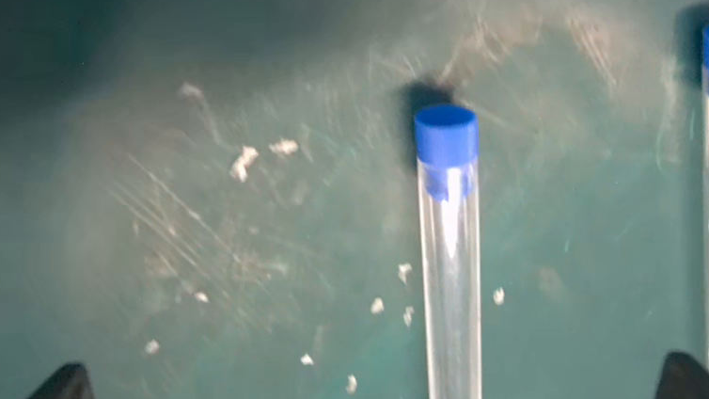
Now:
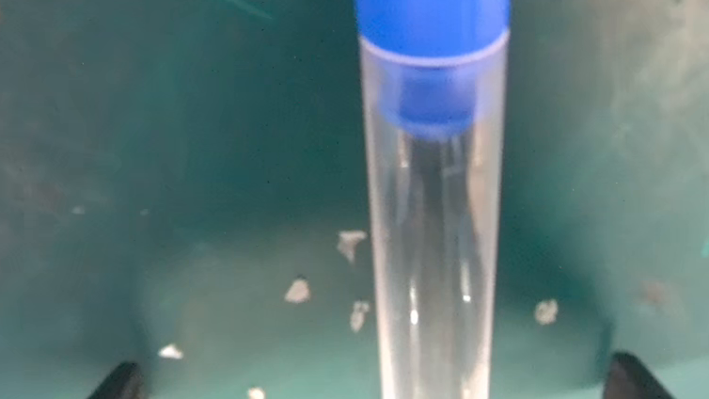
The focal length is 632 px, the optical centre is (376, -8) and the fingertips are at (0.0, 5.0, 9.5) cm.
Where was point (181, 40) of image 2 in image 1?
[332, 176]
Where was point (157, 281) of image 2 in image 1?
[305, 313]
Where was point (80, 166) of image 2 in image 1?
[274, 250]
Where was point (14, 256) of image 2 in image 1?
[229, 311]
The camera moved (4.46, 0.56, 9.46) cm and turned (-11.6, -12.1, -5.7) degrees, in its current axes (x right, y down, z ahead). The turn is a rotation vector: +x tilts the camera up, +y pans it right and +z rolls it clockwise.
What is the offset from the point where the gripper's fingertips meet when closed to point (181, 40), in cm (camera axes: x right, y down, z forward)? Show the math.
In image 1: (332, 176)
Lens distortion: small
Without the rotation = (332, 176) rotated by (11.6, 12.1, 5.7) degrees = (454, 45)
Disparity in x = 454 - 181 = 273 px
Pixels from centre = 454 - 376 = 78 px
Depth = (focal length × move right - pixels from centre × move ahead) / disparity = (632 × 4.46 - 78 × 9.46) / 273 = (2818.72 - 737.88) / 273 = 2080.84 / 273 = 7.6 cm
Right of the camera = (x - centre x) × depth / focal length = (181 - 376) × 7.6 / 632 = -2.3 cm
Down from the camera = (y - centre y) × depth / focal length = (40 - (-8)) × 7.6 / 632 = 0.6 cm
From the fingertips = (right, down, depth) - fingertips = (-2.3, 0.6, 7.6) - (0.0, 5.0, 9.5) = (-2.3, -4.4, -1.9) cm
Between the fingers? no
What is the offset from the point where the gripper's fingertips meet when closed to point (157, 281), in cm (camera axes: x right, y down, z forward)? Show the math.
In image 1: (305, 313)
Lens distortion: small
Without the rotation = (305, 313) rotated by (11.6, 12.1, 5.7) degrees = (416, 162)
Disparity in x = 416 - 157 = 259 px
Pixels from centre = 416 - 376 = 40 px
Depth = (focal length × move right - pixels from centre × move ahead) / disparity = (632 × 4.46 - 40 × 9.46) / 259 = (2818.72 - 378.4) / 259 = 2440.32 / 259 = 9.4 cm
Right of the camera ≈ -3.3 cm
Down from the camera ≈ 4.0 cm
From the fingertips = (right, down, depth) - fingertips = (-3.3, 4.0, 9.4) - (0.0, 5.0, 9.5) = (-3.3, -1.0, -0.1) cm
Between the fingers? maybe
